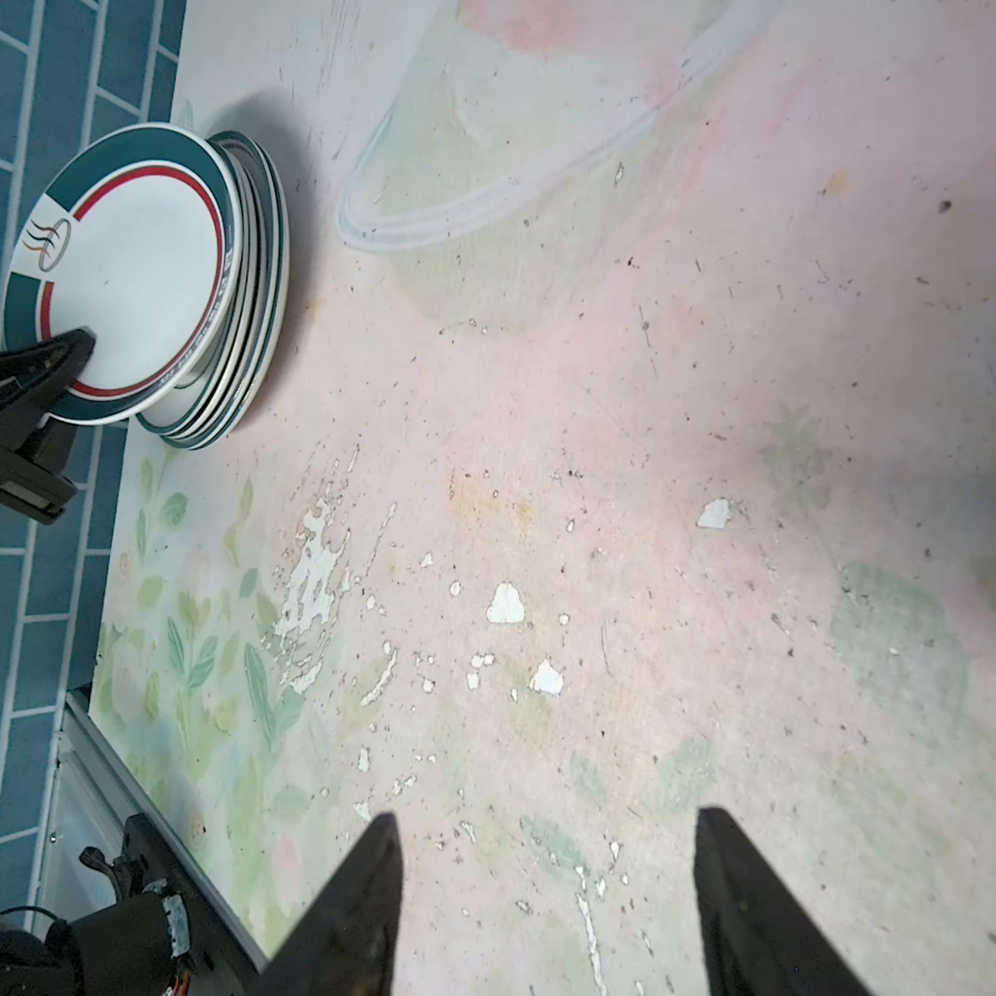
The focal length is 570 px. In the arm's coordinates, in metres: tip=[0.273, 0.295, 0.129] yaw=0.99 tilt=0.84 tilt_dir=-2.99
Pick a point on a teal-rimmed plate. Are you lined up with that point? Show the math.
Teal-rimmed plate: at (131, 267)
Spot straight below the gripper: (750, 712)
Offset right in the image ≈ -0.366 m
Offset up in the image ≈ 0.230 m
Image right, in the arm's axes = (cos(yaw), sin(yaw)) = (cos(0.99), sin(0.99)) = (0.549, 0.836)
Image up, in the arm's axes = (-sin(yaw), cos(yaw)) = (-0.836, 0.549)
Move = offset right × image right + offset up × image up = -0.366 × (0.549, 0.836) + 0.230 × (-0.836, 0.549) = (-0.393, -0.180) m
Goal = tip + move = (0.273, 0.295) + (-0.393, -0.180) = (-0.120, 0.115) m
Length of the move = √((-0.393)² + (-0.180)²) = 0.432 m
Lined up (within 0.02 m)? 0.432 ≥ 0.02, so no
